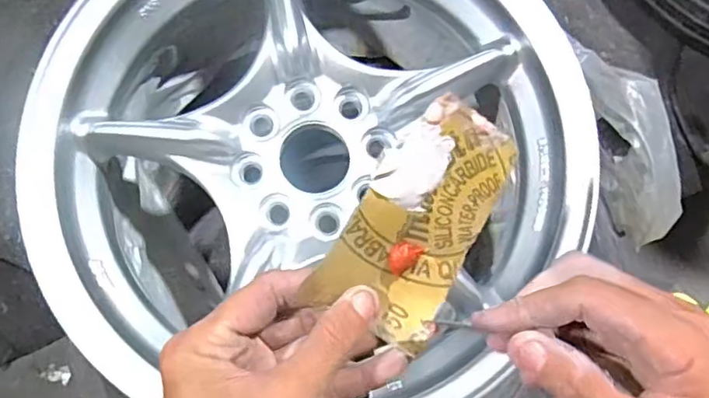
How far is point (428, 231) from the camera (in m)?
0.267
